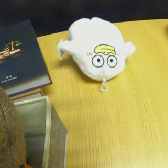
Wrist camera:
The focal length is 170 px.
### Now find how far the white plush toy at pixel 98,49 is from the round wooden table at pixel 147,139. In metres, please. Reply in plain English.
Approximately 0.254 m.

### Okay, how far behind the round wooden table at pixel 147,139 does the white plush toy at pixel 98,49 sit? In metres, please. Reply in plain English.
The white plush toy at pixel 98,49 is farther by 0.056 m.

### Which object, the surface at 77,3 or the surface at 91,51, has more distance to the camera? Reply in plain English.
The surface at 77,3.

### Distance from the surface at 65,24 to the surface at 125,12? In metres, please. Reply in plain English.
About 0.295 m apart.

